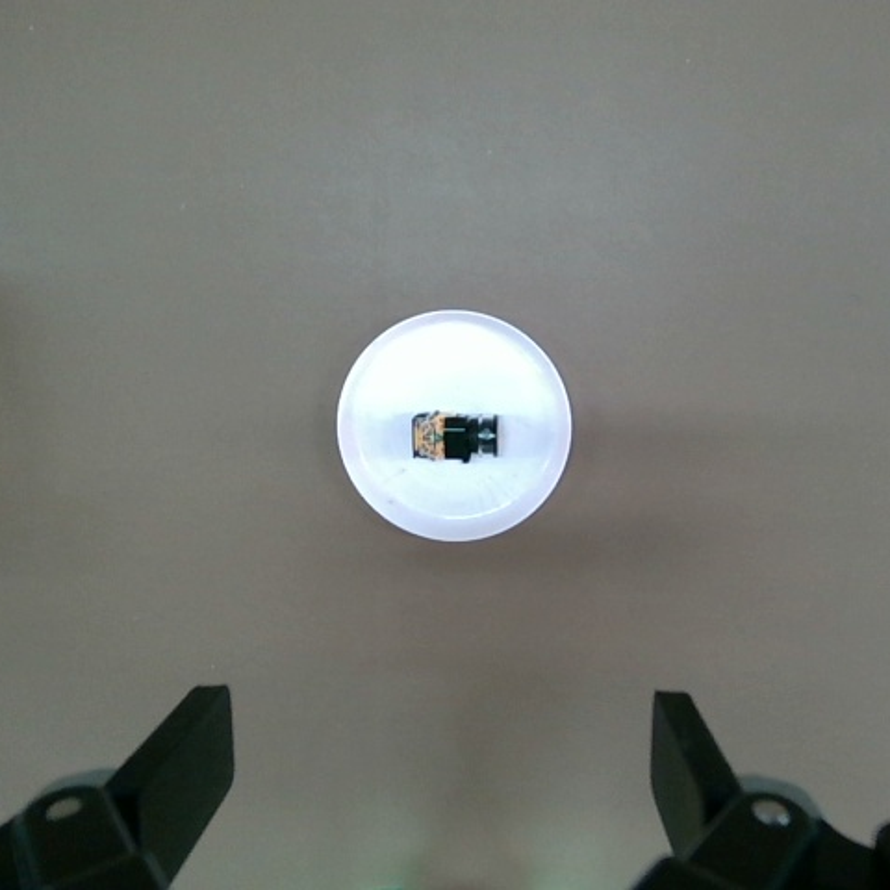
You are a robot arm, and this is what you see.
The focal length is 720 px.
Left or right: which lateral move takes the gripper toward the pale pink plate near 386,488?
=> left
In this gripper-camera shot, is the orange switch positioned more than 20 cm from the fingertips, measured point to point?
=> yes
